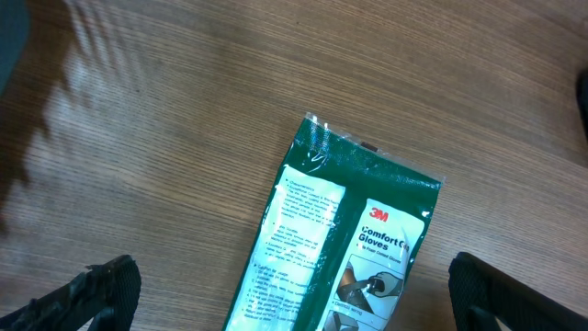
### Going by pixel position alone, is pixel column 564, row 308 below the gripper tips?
Yes.

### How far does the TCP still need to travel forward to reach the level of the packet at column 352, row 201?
13 centimetres.

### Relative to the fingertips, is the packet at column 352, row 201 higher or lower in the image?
Higher.

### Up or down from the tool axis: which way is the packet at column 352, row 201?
Down.

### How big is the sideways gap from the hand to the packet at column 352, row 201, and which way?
5 centimetres right.

